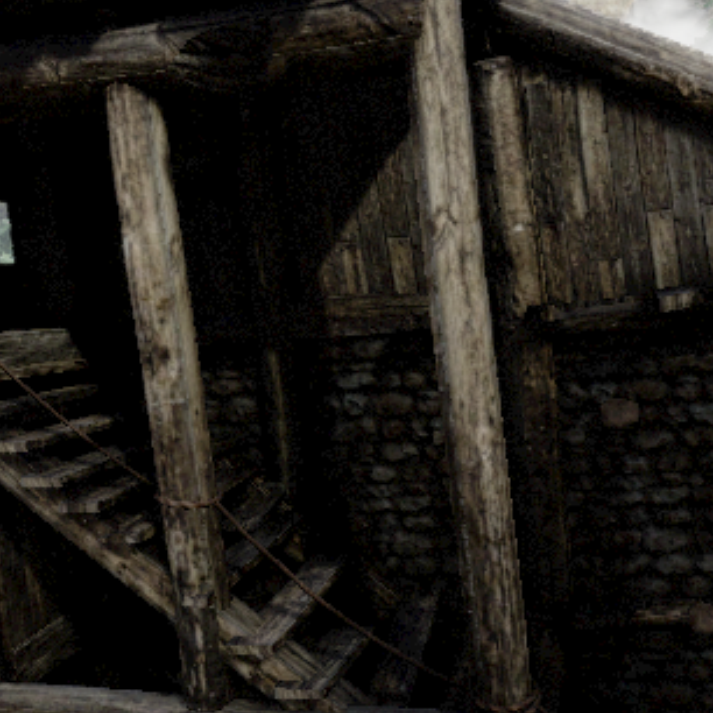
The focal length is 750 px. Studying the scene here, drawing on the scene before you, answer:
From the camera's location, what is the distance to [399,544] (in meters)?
7.58

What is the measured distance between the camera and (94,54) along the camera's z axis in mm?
5546

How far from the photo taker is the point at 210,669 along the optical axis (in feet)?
18.8

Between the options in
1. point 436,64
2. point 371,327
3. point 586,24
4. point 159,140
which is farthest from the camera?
point 371,327

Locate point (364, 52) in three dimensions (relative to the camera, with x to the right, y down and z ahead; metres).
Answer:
(0.08, -2.01, 5.06)

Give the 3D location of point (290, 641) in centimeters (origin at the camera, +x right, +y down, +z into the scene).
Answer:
(-50, 227, 589)

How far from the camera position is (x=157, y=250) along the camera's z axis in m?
5.64

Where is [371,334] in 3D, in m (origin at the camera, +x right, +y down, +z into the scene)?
(0.19, -0.21, 7.44)

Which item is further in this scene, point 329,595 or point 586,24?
point 329,595

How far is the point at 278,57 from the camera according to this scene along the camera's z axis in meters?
5.20

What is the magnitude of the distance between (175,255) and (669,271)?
4.29m

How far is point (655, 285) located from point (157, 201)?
4.34 m

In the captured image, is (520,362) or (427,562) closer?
(520,362)

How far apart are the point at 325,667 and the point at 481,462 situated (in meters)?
2.20

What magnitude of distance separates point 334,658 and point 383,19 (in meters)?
4.75

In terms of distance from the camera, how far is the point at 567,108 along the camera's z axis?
6774mm

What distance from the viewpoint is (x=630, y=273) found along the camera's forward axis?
22.1 ft

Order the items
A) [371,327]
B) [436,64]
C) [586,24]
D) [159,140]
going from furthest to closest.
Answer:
1. [371,327]
2. [586,24]
3. [159,140]
4. [436,64]

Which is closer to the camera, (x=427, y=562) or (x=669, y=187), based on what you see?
(x=669, y=187)

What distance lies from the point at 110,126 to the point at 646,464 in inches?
210

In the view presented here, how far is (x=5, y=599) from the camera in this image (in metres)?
6.93

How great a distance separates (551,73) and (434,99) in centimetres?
243

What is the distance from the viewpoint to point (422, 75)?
4.94 meters
